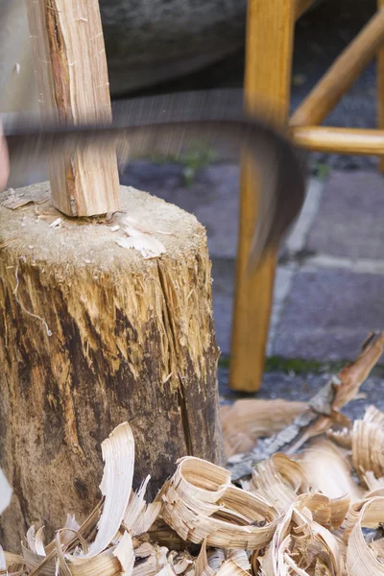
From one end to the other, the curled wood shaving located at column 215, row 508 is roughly 120 mm.
